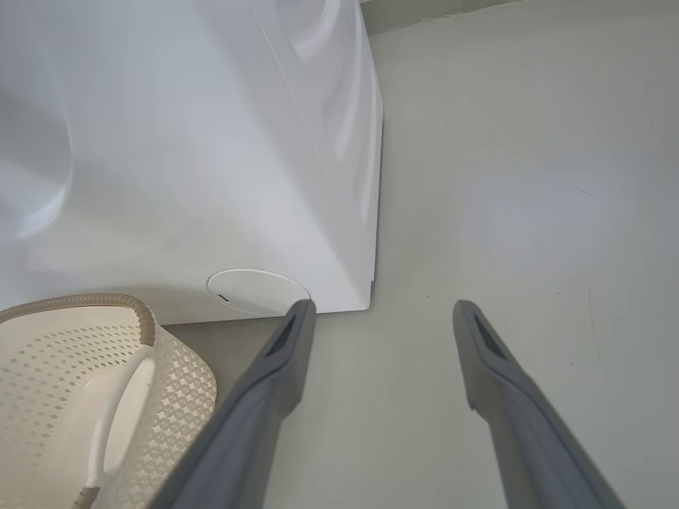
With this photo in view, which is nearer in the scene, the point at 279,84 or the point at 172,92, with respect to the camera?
the point at 172,92

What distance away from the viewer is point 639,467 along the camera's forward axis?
0.792ft

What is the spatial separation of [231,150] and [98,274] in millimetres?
252

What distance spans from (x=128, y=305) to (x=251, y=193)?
0.653 ft

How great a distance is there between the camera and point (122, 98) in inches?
7.59

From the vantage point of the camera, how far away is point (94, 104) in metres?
0.198

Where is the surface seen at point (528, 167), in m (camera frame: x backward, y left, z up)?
(-0.444, -0.255, 0.116)

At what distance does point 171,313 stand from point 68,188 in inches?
8.81

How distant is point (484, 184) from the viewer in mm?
456

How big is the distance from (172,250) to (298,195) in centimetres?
14.3

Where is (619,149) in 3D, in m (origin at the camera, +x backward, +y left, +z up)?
(-0.408, -0.361, 0.136)

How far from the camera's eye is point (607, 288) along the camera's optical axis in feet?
1.061

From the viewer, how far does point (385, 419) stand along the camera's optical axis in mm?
336

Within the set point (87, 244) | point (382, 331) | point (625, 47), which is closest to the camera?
point (87, 244)

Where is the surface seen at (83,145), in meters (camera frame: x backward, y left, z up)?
(-0.223, 0.156, 0.067)

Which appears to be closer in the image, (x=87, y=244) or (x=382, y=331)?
(x=87, y=244)

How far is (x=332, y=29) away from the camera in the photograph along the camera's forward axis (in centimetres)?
35.5

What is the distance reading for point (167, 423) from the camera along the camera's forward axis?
0.324m

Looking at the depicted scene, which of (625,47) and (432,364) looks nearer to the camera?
(432,364)

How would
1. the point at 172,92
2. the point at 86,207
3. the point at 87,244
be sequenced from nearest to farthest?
1. the point at 172,92
2. the point at 86,207
3. the point at 87,244

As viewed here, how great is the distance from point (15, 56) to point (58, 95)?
0.037 m

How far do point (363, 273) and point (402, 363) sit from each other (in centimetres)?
10.2

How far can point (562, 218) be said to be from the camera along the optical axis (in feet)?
1.263
